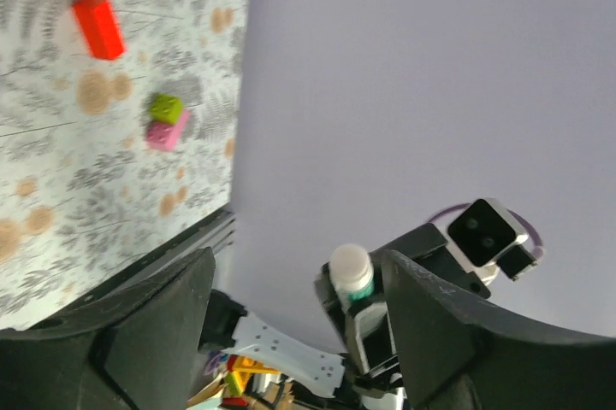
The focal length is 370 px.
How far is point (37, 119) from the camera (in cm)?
33.1
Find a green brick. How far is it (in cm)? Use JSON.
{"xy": [166, 108], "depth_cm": 47.6}
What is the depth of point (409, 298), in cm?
11.0
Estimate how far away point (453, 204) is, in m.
0.721
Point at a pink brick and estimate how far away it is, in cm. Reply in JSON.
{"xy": [163, 132], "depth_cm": 48.4}
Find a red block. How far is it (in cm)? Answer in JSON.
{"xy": [97, 44], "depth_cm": 35.7}
